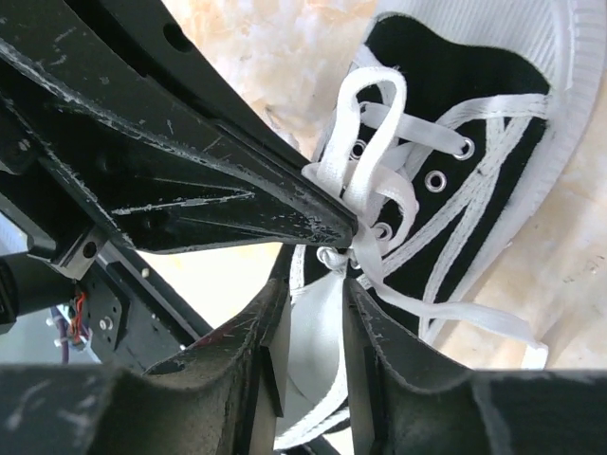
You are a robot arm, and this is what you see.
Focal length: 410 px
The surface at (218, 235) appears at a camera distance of 15.1 cm.
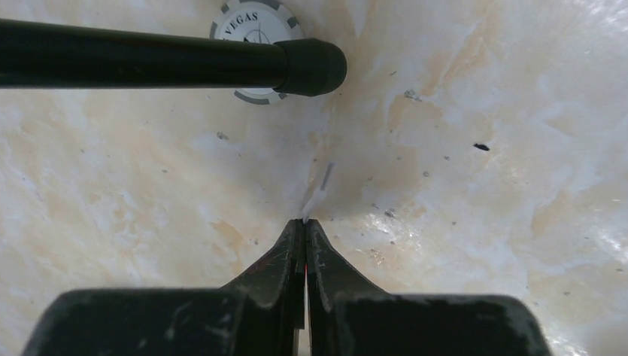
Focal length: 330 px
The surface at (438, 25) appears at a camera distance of 10.6 cm.
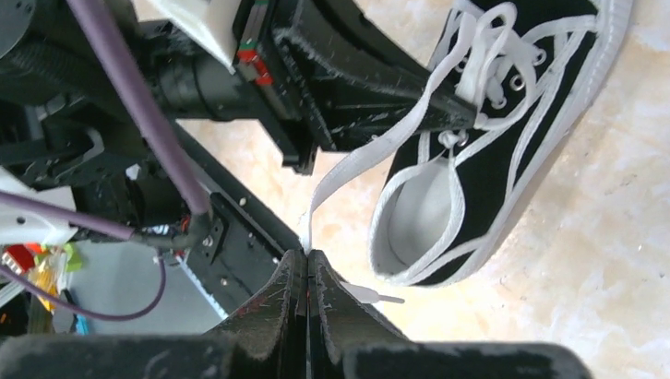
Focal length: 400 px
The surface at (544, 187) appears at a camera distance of 27.1 cm.
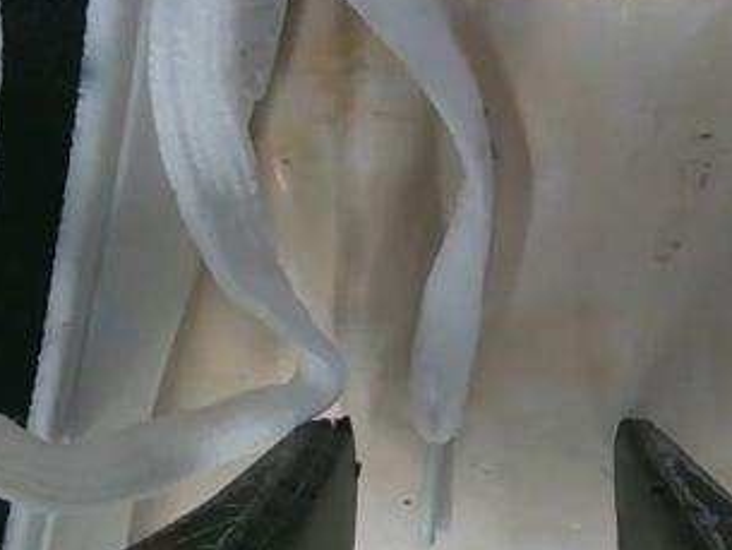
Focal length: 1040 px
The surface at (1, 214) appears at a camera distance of 11.6 cm.
